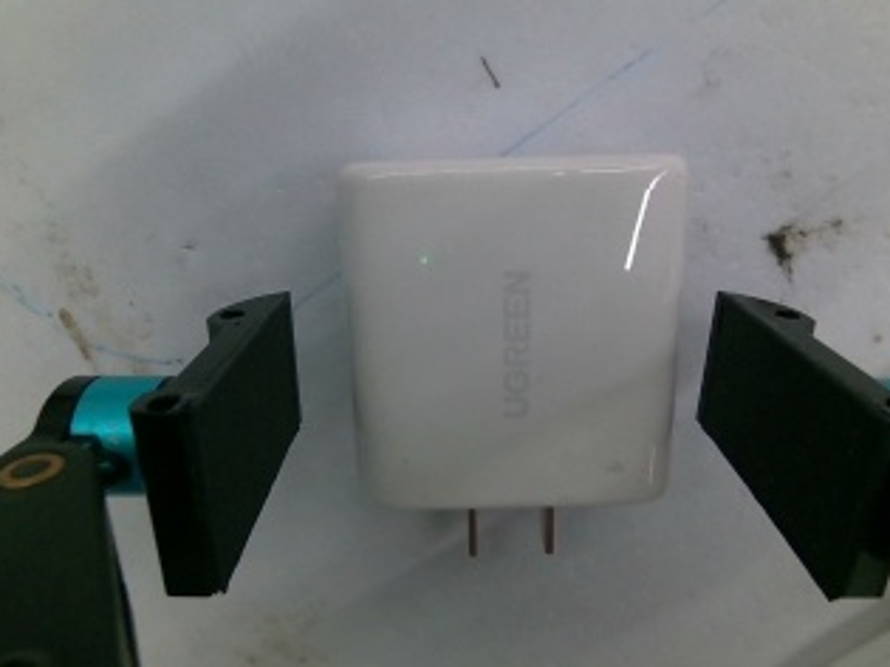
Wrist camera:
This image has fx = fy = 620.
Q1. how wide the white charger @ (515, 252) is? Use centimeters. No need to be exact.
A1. 4 cm

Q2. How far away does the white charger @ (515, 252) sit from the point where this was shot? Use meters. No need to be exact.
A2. 0.08 m

